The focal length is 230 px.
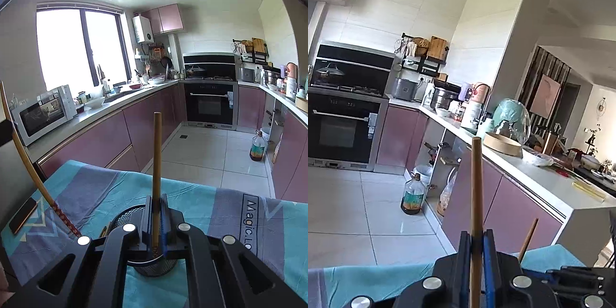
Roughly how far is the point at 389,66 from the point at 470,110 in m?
1.262

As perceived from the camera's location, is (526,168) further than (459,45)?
No

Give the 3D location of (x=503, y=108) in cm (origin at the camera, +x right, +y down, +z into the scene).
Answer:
(31.7, -35.1, 175.9)

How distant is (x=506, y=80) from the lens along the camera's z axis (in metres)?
1.865

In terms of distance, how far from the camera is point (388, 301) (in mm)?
69

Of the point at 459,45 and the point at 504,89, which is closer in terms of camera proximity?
the point at 504,89

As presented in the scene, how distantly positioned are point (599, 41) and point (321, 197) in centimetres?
325.0

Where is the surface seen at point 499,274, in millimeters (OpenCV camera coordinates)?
(14, 47, 81)

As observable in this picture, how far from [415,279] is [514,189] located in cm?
70.6

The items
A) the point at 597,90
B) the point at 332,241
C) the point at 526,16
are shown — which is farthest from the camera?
the point at 597,90

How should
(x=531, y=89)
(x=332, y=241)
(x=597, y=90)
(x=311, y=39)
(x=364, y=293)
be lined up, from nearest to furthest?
(x=364, y=293) → (x=332, y=241) → (x=311, y=39) → (x=531, y=89) → (x=597, y=90)

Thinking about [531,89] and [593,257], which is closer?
[593,257]

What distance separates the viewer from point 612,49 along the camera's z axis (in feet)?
7.048

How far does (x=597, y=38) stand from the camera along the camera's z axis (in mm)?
2088

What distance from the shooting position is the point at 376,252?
4.377 ft

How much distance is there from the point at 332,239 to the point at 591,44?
3314 mm

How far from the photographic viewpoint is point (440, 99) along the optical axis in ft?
6.925

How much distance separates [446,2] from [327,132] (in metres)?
2.089

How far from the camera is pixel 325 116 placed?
1.960m

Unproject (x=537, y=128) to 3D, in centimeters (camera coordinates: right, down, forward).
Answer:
(130.1, -46.3, 387.8)

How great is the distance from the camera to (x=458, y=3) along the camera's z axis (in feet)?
8.388

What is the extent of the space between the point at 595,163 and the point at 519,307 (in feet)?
8.391

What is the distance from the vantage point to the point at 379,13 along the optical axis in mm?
2245
